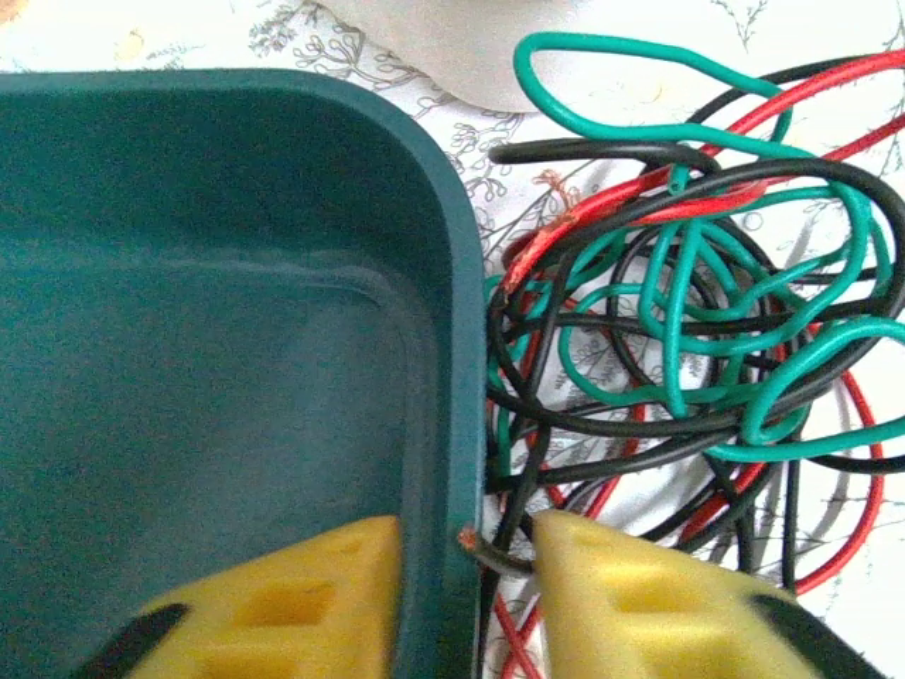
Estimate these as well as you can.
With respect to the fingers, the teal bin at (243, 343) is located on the left.
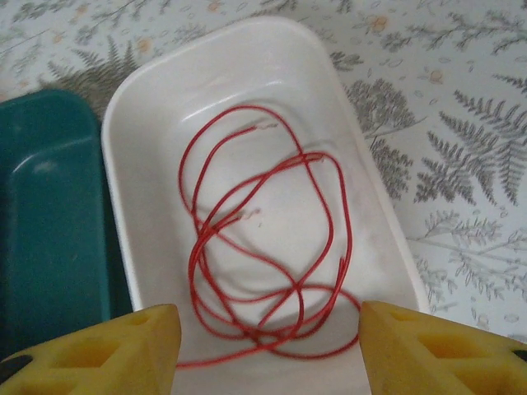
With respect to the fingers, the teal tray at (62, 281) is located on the left.
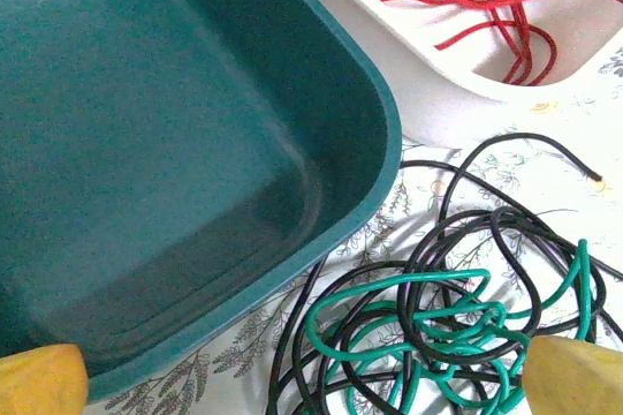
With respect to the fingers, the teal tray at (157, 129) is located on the left.
